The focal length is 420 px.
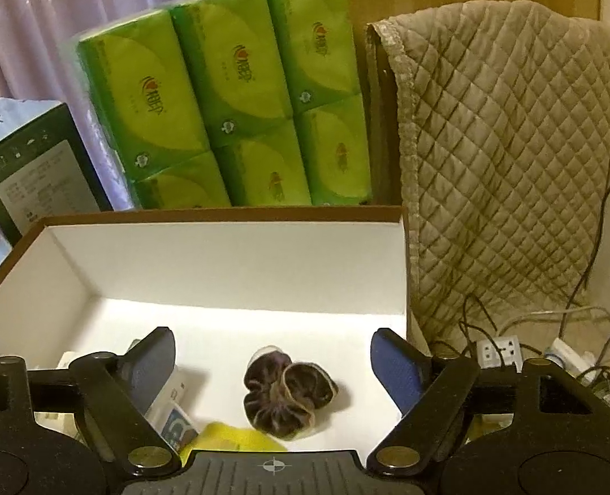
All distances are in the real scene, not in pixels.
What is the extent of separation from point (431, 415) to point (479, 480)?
2.0 cm

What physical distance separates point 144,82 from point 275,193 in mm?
171

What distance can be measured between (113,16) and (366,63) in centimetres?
103.4

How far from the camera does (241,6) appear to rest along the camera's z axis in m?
0.306

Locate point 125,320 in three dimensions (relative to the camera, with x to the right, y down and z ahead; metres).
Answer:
(-0.181, 0.076, 0.399)

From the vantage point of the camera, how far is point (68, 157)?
0.380m

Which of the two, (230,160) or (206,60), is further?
(230,160)

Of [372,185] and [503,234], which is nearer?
[372,185]

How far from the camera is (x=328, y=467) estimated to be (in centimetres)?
5.7

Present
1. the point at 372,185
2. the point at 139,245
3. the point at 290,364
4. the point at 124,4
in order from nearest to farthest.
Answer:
the point at 290,364 < the point at 139,245 < the point at 372,185 < the point at 124,4

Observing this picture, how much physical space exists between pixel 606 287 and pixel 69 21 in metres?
1.548

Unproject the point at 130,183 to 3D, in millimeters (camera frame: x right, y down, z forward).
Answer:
(-152, -55, 345)

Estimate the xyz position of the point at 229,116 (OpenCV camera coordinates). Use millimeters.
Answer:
(-65, -115, 353)

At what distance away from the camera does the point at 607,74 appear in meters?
0.480

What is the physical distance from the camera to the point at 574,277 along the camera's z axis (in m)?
0.670

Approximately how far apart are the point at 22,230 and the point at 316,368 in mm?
318

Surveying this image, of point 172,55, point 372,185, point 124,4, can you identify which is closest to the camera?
point 172,55

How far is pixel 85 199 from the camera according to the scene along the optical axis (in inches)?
16.23

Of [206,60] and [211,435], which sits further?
[206,60]

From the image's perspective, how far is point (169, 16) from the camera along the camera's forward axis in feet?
0.944

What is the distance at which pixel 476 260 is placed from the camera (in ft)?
2.038

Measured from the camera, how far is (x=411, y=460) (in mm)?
59

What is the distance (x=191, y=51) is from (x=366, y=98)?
225 millimetres
